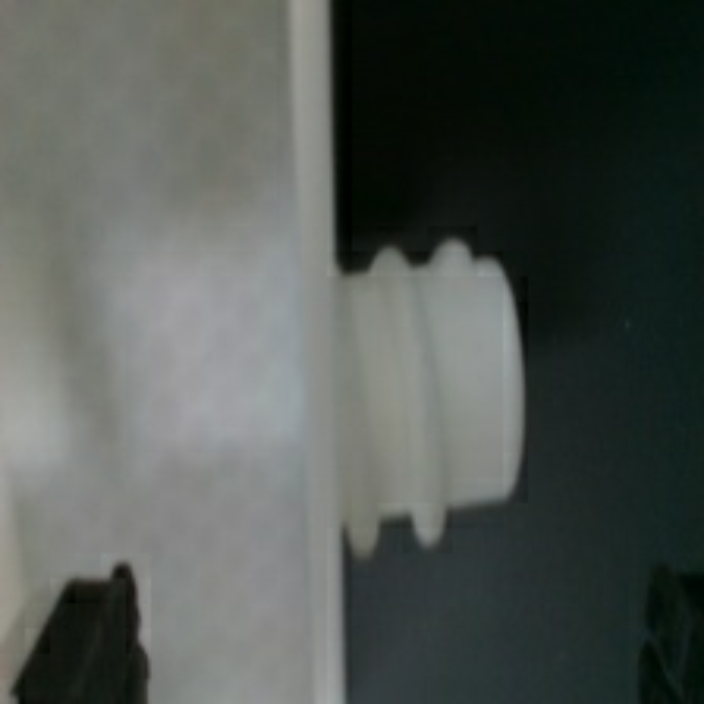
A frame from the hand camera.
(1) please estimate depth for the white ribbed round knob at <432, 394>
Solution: 6.7 centimeters
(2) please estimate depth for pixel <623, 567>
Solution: 12.4 centimeters
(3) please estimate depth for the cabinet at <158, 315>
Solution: 9.7 centimeters
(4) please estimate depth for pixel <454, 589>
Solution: 11.9 centimeters
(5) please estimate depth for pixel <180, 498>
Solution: 10.5 centimeters
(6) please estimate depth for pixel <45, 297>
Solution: 9.4 centimeters
